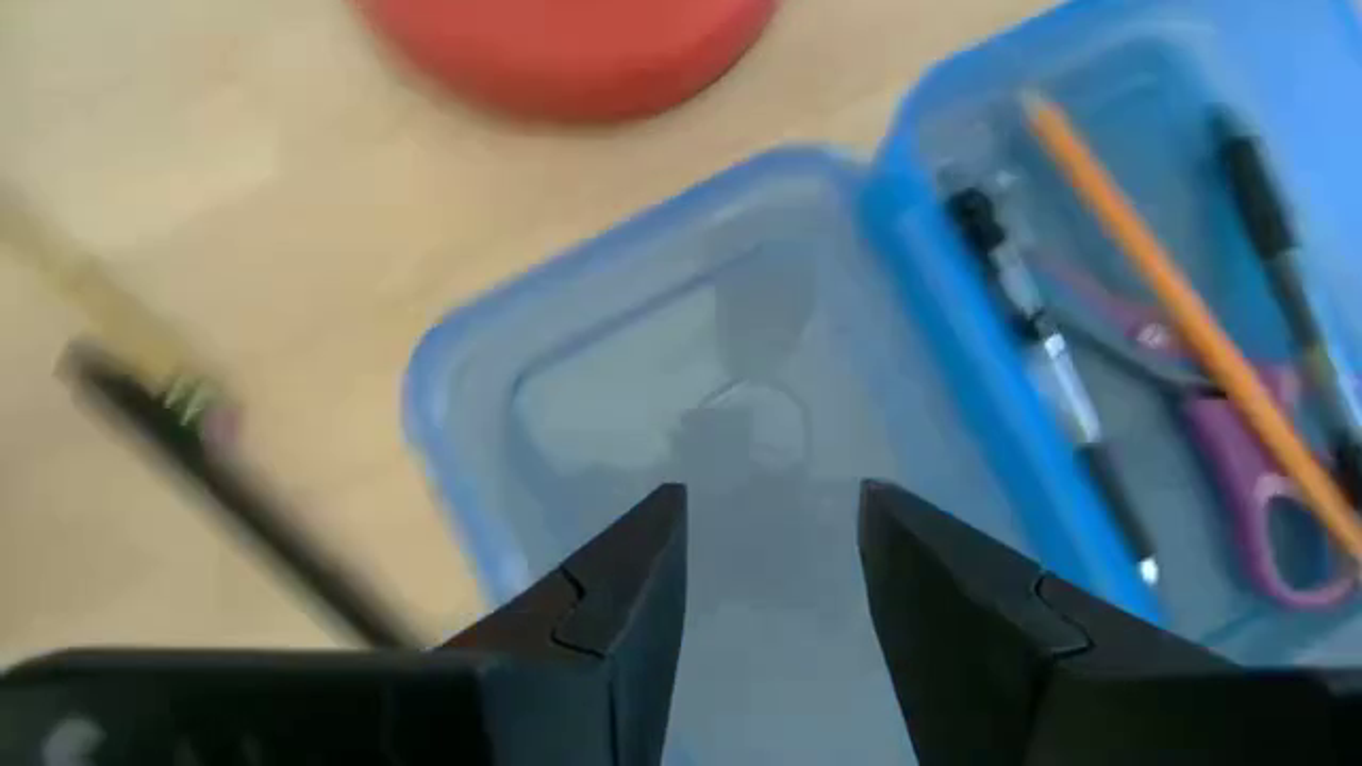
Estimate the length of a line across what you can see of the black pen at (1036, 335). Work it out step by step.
Real size ≈ 14.1 cm
Edge pixels: (962, 188), (1159, 577)
Size in pixels = √((1159 - 962)² + (577 - 188)²) = 436 px
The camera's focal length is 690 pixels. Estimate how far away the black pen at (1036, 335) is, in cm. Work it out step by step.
Distance = focal length · real size / size in pixels = 690 · 14.1 / 436 = 22.3 cm
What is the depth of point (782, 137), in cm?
22.3
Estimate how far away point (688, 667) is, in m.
0.210
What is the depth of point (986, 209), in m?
0.220
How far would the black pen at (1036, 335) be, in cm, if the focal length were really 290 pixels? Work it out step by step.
Distance = focal length · real size / size in pixels = 290 · 14.1 / 436 = 9.4 cm
